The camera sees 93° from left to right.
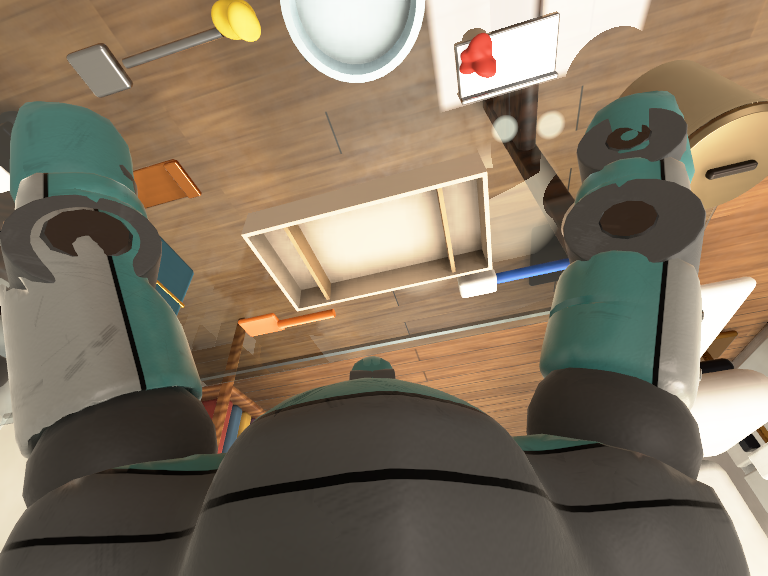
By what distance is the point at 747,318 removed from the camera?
2076 millimetres

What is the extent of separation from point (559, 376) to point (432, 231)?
0.42 meters

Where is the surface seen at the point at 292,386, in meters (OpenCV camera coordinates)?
(-0.596, 0.642, 2.371)

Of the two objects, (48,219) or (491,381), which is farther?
(491,381)

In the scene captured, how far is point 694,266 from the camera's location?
68mm

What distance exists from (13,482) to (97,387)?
77.56 inches

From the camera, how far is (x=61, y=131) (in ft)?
0.26

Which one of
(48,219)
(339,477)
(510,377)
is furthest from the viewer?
(510,377)

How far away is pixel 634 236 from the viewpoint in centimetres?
6.7

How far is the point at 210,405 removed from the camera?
159.6 centimetres

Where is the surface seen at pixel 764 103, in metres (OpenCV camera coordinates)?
(0.282, -0.137, 0.269)

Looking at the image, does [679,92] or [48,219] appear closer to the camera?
[48,219]

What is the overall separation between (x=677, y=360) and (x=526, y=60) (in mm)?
364

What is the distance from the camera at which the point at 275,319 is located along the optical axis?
0.59m

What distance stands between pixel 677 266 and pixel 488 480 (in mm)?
55

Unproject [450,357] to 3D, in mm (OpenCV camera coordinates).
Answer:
(404, 422, 2211)

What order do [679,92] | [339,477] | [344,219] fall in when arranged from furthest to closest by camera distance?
[344,219] > [679,92] > [339,477]

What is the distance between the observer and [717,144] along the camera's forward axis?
11.28 inches

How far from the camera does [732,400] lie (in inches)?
57.57

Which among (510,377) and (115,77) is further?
(510,377)

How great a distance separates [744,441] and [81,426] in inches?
99.61

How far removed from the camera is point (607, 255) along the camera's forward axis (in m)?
0.07
